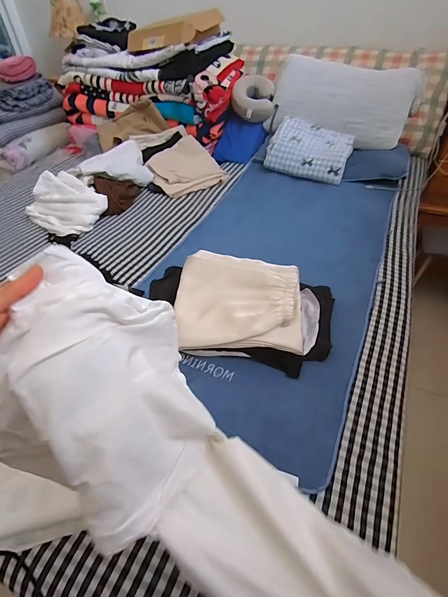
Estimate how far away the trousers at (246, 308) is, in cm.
84.9
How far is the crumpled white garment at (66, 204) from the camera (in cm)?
130.1
